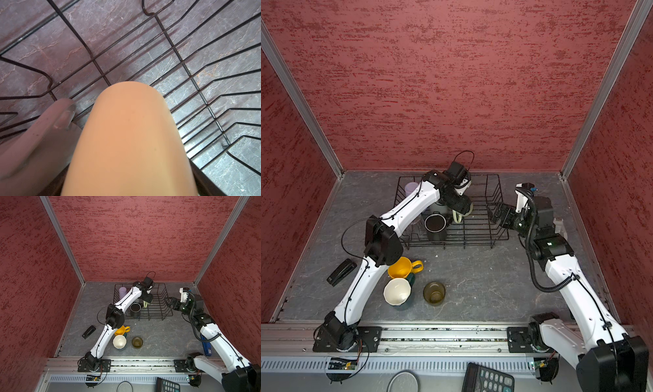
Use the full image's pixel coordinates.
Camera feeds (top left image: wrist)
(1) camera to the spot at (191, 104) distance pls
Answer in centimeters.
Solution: Somewhere near 19.5 centimeters.
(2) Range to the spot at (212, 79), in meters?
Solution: It's roughly 0.196 meters from the lens.
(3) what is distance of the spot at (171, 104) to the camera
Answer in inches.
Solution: Roughly 7.6 inches.
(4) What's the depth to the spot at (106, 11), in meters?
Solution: I'd estimate 0.176 meters.
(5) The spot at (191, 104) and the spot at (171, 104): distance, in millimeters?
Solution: Around 37 millimeters.
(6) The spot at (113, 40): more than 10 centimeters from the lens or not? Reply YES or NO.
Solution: YES
